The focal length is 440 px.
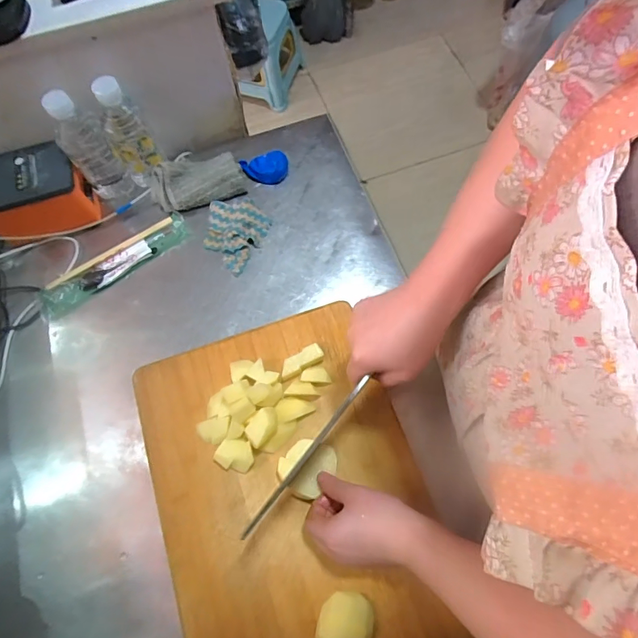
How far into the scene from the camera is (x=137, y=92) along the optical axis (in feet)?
1.961

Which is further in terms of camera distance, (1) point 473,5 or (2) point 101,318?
(1) point 473,5

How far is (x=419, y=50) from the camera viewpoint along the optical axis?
1796mm

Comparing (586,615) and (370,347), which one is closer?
(586,615)

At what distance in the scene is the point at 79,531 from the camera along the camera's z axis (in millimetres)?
502

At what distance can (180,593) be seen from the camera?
475 mm

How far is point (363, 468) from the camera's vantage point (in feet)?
1.670

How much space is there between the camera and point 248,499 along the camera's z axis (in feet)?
1.660

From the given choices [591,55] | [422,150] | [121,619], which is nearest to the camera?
[591,55]

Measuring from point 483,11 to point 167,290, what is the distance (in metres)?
1.958

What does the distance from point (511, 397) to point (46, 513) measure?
0.528m

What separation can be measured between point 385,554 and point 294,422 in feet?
0.579

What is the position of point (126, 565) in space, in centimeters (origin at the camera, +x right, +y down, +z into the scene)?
(-22.0, 28.1, 49.8)

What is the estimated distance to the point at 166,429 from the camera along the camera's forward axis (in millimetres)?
526

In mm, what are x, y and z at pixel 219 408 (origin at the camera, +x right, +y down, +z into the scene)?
(-118, 107, 520)

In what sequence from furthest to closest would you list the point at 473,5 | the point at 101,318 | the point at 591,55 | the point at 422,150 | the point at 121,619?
the point at 473,5
the point at 422,150
the point at 101,318
the point at 121,619
the point at 591,55

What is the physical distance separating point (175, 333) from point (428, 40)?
1.815 meters

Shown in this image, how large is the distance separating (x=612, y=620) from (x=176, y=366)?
0.482 meters

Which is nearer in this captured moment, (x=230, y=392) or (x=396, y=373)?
(x=396, y=373)

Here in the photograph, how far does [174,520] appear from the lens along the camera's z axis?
0.490 metres

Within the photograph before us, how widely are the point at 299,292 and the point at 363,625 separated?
39.1 cm

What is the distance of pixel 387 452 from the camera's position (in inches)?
20.49

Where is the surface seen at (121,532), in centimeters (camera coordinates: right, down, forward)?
(-22.8, 24.7, 50.6)
